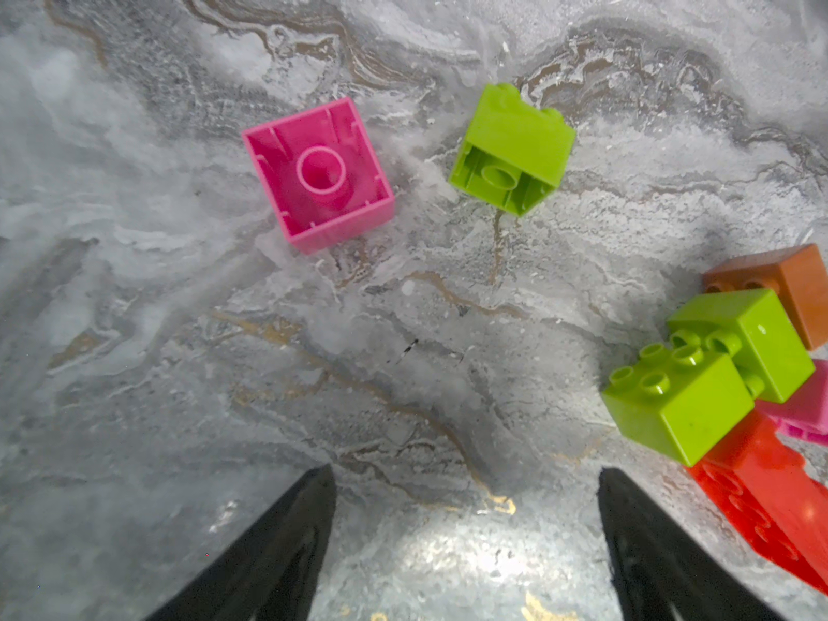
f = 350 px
The distance from the fingertips to the upturned pink brick @ (318,173) is 0.096 m.
Along the gripper's pointing direction, the lime brick @ (511,148) lies ahead of the fingertips by 0.048 m.
Along the gripper's own axes, the red brick @ (782,511) is offset from the fingertips by 0.102 m to the right, 0.021 m down and 0.008 m forward.
To face the lime brick @ (511,148) head-on, the arm should shift in its camera frame up.
In this image, the lime brick @ (511,148) sits on the gripper's right.
